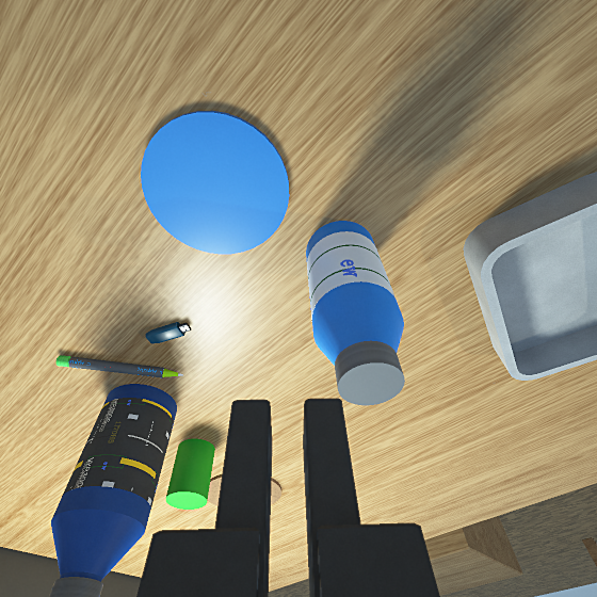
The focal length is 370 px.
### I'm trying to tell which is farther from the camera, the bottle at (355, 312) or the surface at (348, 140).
surface at (348, 140)

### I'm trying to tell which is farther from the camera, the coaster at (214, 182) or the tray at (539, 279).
tray

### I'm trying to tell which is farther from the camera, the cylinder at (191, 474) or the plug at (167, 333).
cylinder

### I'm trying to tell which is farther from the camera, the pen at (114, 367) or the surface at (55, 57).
pen at (114, 367)

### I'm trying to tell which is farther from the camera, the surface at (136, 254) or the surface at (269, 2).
surface at (136, 254)

